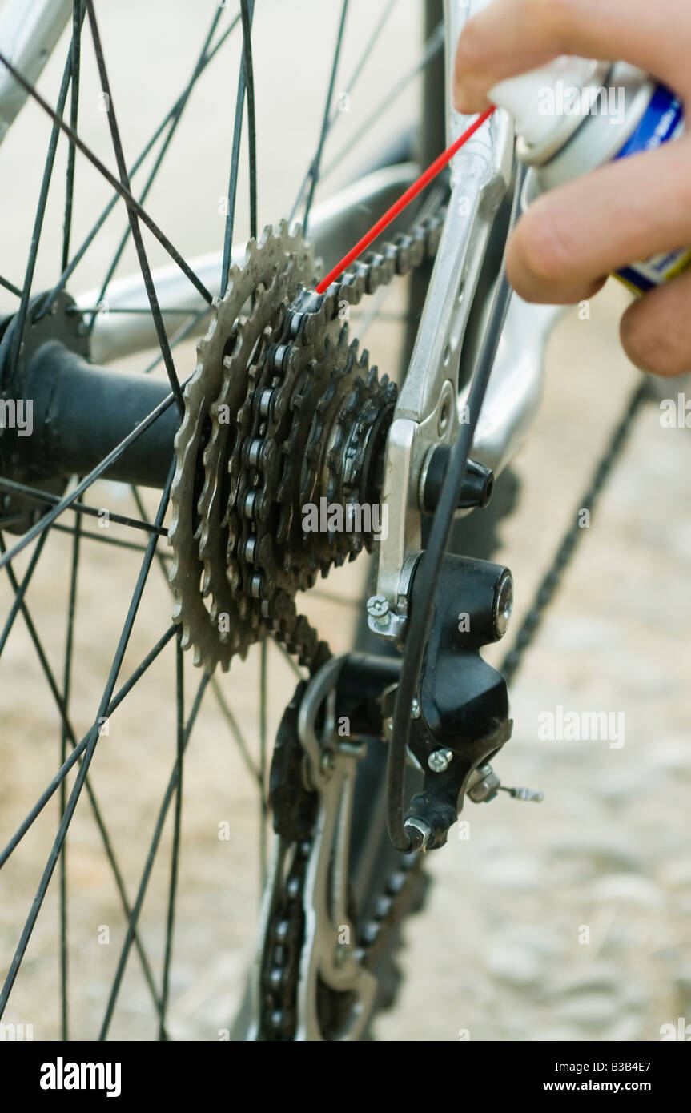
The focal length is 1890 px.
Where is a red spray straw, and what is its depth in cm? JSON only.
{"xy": [404, 200], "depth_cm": 47.3}
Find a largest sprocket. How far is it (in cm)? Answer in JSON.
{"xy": [266, 457], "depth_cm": 45.5}
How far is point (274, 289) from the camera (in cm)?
47.6
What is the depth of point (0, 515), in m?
0.510
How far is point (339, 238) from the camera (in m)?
0.635
